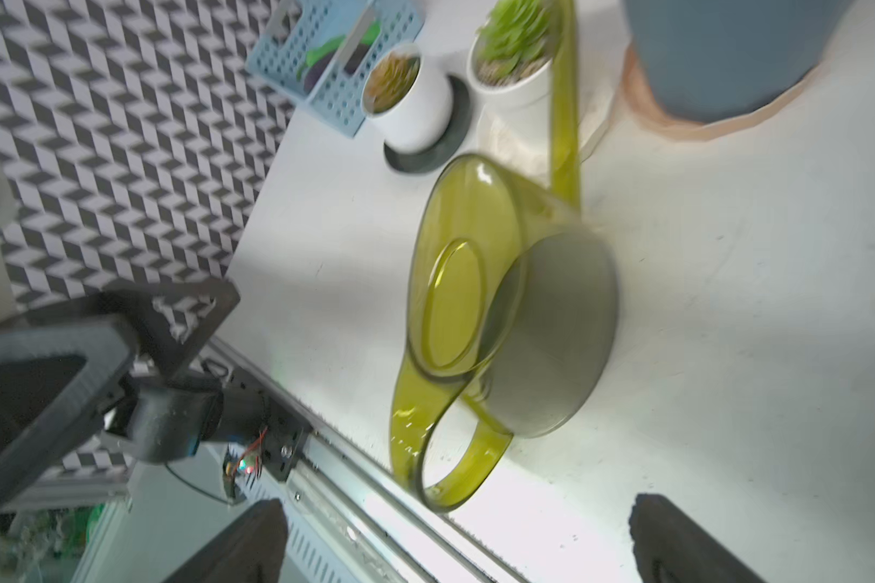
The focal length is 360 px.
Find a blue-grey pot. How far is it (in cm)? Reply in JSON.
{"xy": [729, 37], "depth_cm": 19.4}
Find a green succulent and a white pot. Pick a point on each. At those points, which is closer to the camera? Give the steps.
Green succulent: at (514, 33), depth ≈ 26.1 cm
White pot: at (410, 125), depth ≈ 39.1 cm
Compare the depths: 26.1 < 39.1
Closer: green succulent
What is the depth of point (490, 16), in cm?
27.2
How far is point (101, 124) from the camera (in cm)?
50.7
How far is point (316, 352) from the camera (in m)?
0.410
